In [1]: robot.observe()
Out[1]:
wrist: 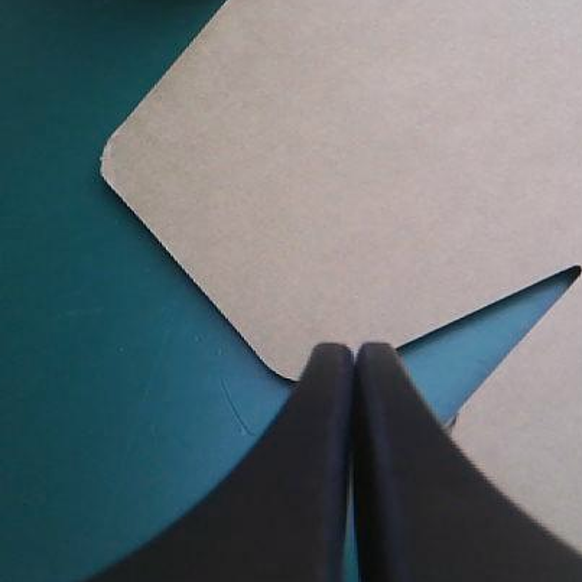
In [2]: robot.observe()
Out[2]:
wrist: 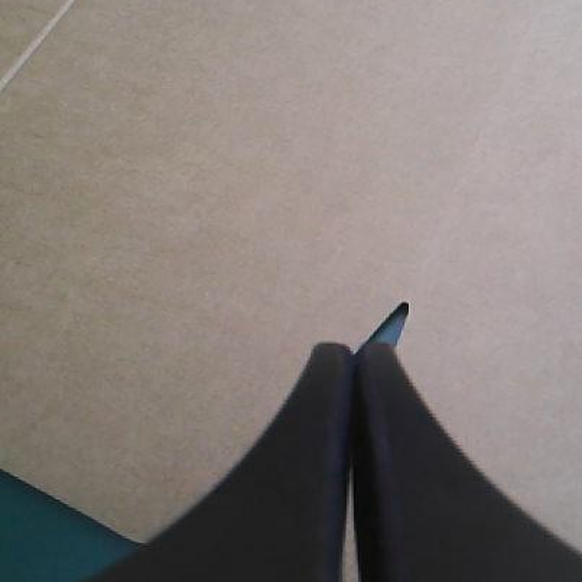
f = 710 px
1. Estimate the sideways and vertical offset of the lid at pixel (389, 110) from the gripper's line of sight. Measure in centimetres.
1.5 cm right and 1.2 cm up
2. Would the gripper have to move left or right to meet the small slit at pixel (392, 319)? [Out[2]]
right
